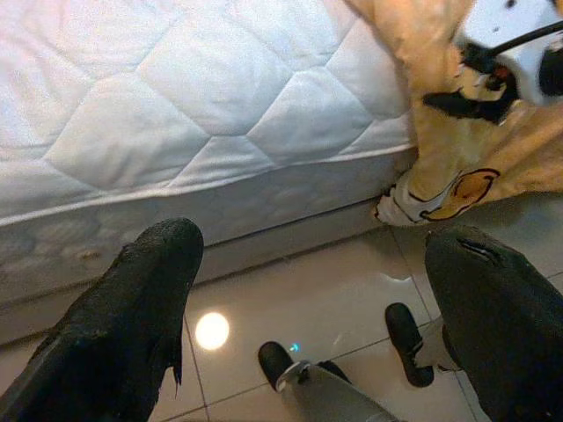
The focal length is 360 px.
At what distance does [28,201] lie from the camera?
33.9cm

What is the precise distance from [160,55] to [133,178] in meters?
0.122

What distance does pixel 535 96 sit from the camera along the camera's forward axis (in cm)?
28.4

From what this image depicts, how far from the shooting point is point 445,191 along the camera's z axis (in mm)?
510

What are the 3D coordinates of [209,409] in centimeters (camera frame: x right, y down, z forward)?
(-16.2, 40.8, 73.5)

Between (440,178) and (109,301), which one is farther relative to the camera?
(440,178)

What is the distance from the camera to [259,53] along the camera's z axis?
355mm

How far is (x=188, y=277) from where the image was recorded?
91mm

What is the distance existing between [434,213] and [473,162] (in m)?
0.120

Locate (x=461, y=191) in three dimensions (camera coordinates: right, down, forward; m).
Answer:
(0.294, -0.036, 0.604)

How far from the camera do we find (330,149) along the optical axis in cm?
42.8

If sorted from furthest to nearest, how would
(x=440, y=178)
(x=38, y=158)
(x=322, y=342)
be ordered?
(x=322, y=342) > (x=440, y=178) > (x=38, y=158)

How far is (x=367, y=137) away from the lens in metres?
0.435

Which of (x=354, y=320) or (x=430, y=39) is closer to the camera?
(x=430, y=39)

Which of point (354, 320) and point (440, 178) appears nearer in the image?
point (440, 178)

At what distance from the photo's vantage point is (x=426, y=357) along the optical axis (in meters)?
0.734

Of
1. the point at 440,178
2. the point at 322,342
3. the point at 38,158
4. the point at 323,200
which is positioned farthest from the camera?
the point at 322,342

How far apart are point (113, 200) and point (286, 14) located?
265 millimetres

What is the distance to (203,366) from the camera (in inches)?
29.96

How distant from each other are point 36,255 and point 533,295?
49.7cm

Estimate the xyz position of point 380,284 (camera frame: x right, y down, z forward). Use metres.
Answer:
(0.227, 0.176, 0.874)

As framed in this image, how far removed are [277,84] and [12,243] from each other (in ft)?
1.088

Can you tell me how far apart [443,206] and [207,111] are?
0.418 m
